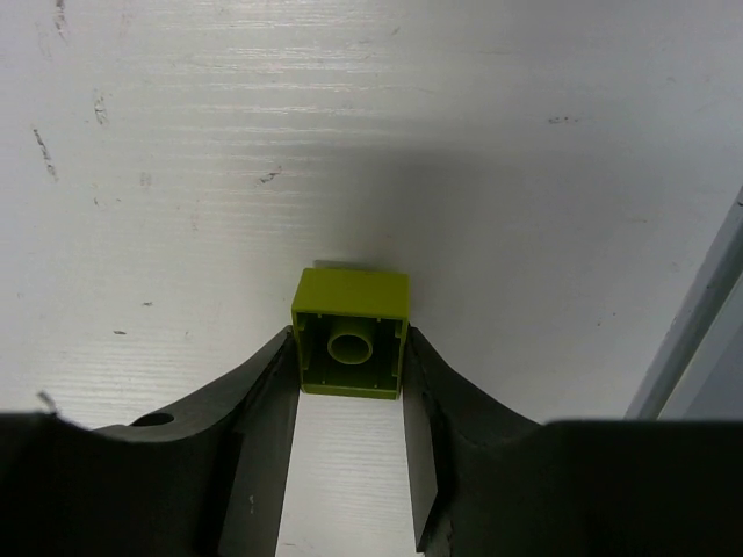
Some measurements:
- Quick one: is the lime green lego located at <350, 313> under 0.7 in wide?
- No
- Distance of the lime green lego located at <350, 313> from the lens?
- It's roughly 4.8 in from the lens.
